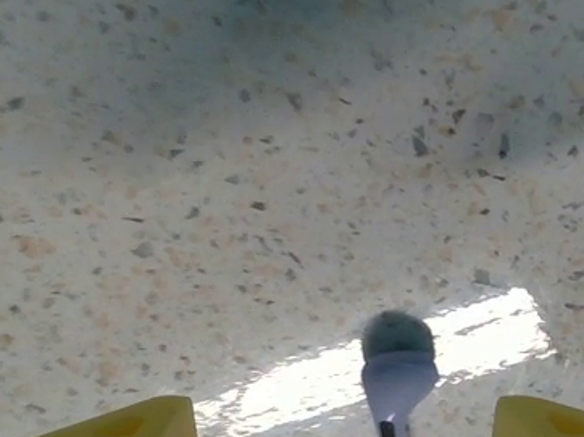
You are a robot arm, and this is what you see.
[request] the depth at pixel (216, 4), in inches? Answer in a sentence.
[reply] Pixel (216, 4) sits 4.6in from the camera.
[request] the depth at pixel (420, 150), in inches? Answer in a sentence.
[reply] In this image, the depth of pixel (420, 150) is roughly 4.8in.
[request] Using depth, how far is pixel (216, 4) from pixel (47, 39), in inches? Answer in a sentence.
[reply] A string stretched from pixel (216, 4) to pixel (47, 39) would measure 1.3in.
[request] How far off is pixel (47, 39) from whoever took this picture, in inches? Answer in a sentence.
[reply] The depth of pixel (47, 39) is 4.9in.
